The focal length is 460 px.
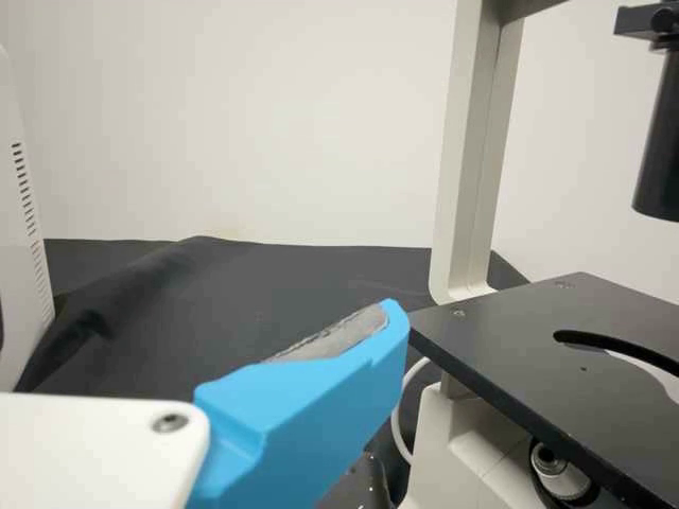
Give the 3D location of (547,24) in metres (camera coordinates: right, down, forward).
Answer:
(0.390, -0.430, 0.878)

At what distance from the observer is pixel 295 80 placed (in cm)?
100.0

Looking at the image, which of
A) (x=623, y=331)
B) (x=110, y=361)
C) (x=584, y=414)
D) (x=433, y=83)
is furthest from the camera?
(x=433, y=83)

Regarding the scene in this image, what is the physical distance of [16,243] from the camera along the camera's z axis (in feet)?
1.666

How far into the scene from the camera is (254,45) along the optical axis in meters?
0.987

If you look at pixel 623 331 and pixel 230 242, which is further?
pixel 230 242

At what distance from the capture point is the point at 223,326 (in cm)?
69.7

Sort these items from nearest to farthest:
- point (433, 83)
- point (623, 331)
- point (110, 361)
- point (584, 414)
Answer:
point (584, 414)
point (623, 331)
point (110, 361)
point (433, 83)

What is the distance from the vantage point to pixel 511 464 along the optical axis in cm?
29.4

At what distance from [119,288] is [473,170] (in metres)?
0.599

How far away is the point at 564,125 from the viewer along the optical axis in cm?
92.2

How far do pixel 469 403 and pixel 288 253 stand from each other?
0.759 meters

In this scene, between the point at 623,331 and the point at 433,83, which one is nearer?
the point at 623,331

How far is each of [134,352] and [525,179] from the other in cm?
79.3

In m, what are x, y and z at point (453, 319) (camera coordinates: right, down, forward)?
(0.070, 0.041, 0.287)

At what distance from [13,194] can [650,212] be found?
0.571 meters

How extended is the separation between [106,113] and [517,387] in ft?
3.617

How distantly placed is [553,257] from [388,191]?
0.383 m

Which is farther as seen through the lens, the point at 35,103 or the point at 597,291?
the point at 35,103

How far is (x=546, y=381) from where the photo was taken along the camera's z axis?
0.226 m

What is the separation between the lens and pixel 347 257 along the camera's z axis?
3.382ft

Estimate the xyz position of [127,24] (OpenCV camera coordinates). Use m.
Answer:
(-0.451, -0.486, 0.993)

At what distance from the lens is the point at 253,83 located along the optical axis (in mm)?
1010
